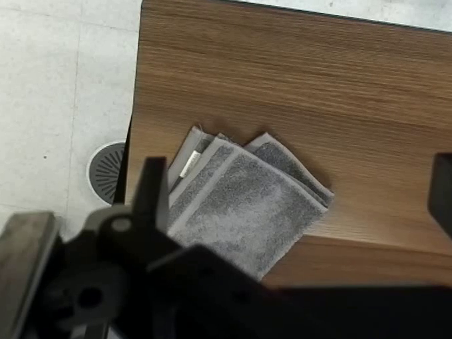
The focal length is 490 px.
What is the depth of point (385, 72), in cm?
54.7
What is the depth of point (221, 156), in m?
0.587
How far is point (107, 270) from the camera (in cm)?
10.9
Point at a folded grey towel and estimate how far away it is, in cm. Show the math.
Location: (253, 206)
Edges: (173, 163), (306, 229)
Span in pixels = sqrt((306 - 173)^2 + (229 - 163)^2) = 148 px
Physical span ≈ 19.9 cm
Depth = focal length * physical span / span in pixels = 490 * 19.9 / 148 = 65.9 cm
